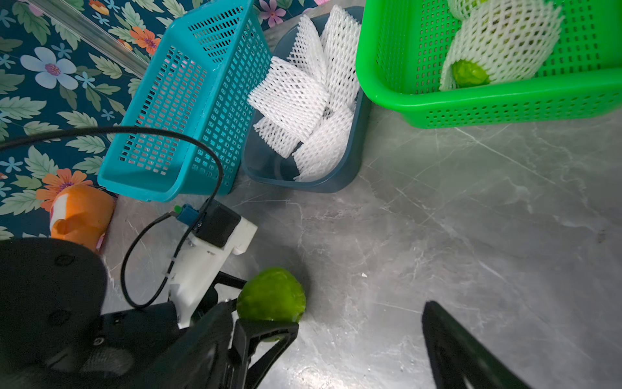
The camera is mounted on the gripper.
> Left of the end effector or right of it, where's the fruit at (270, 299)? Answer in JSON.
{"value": "left"}
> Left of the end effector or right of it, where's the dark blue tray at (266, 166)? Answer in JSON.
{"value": "left"}
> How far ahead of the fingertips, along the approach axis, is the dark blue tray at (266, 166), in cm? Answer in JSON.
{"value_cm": 25.1}
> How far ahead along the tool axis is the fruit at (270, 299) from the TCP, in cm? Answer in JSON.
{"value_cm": 8.7}
